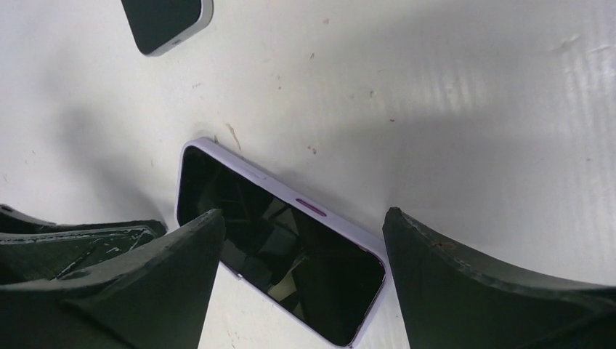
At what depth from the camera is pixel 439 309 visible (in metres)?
0.089

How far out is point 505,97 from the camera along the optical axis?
0.393 ft

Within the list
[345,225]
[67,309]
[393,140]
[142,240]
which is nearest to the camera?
[67,309]

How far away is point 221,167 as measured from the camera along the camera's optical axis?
0.633ft

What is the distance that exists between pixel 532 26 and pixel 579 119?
3.7cm

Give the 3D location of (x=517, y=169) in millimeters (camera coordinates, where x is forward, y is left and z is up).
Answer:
(124, -83, 3)

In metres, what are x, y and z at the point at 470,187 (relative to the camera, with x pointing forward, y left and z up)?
(0.134, -0.069, -0.004)

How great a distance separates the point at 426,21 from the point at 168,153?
0.195 m

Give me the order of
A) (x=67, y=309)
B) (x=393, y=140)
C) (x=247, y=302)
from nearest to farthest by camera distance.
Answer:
(x=67, y=309) < (x=393, y=140) < (x=247, y=302)

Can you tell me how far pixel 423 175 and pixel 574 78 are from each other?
0.206 feet

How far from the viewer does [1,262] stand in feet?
0.593

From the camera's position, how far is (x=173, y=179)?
24.1cm

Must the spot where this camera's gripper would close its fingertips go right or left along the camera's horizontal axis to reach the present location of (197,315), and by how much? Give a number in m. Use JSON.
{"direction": "left", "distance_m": 0.038}

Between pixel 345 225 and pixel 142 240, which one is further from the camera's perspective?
pixel 142 240

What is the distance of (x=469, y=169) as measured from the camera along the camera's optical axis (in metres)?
0.133

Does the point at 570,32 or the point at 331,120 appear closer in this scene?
the point at 570,32

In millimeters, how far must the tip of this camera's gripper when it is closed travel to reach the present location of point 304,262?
42

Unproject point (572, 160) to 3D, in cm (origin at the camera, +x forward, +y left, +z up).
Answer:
(11.4, -9.7, 0.6)

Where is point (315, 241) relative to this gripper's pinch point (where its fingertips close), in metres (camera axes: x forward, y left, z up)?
(0.022, -0.005, -0.017)

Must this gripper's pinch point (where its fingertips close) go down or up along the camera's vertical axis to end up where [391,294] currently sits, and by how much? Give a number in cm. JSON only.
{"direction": "down", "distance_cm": 4.5}

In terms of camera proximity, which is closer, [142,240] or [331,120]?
[331,120]

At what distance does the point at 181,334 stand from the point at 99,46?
0.828 ft

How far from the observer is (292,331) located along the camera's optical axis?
0.701 feet

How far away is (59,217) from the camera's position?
1.251ft

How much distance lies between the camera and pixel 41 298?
0.047 m

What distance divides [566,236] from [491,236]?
26 millimetres

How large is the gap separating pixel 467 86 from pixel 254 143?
4.63 inches
